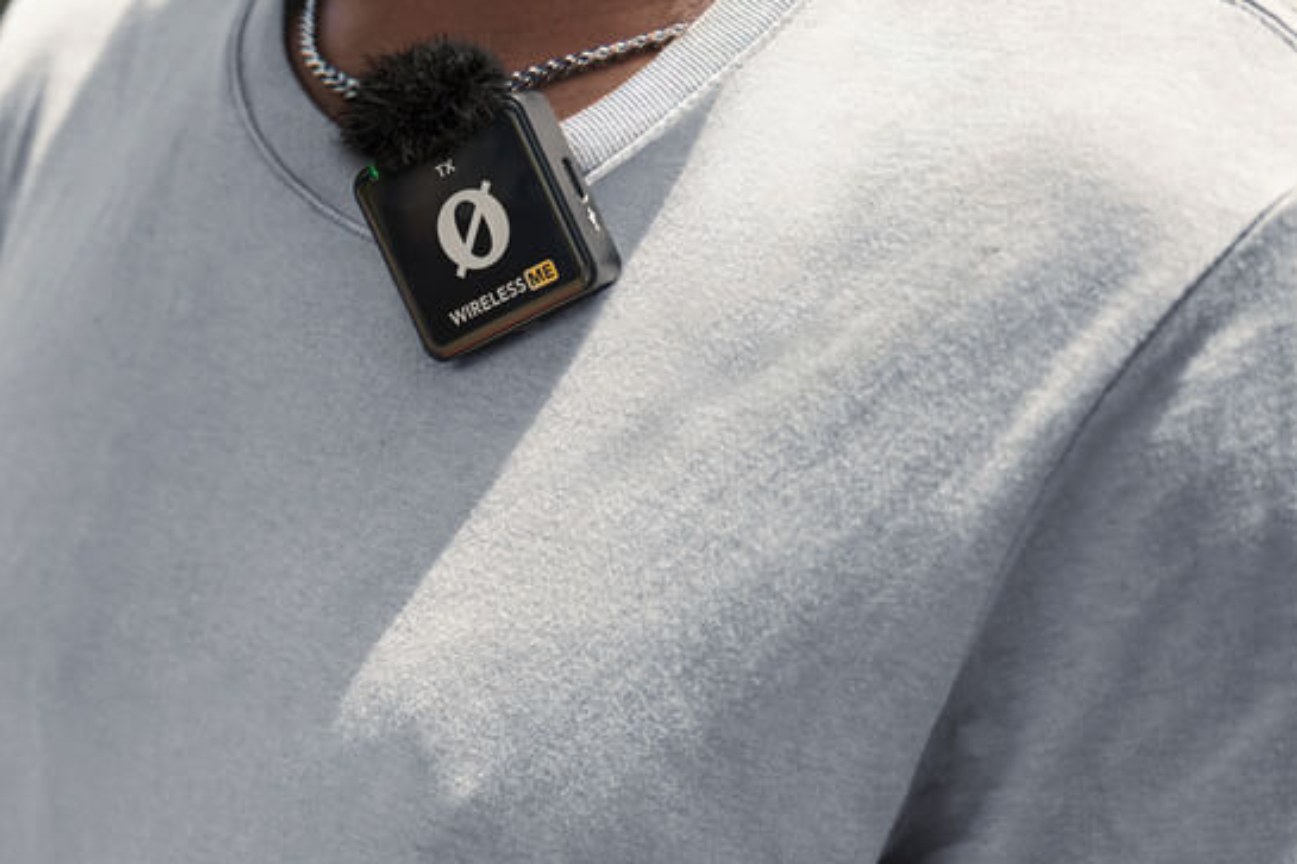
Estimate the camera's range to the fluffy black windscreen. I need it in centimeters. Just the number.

87.8

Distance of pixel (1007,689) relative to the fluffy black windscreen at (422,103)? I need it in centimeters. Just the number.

19.1

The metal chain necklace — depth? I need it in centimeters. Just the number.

88.0

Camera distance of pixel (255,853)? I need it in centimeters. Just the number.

87.4

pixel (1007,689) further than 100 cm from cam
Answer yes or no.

No.

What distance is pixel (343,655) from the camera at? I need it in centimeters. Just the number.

85.7

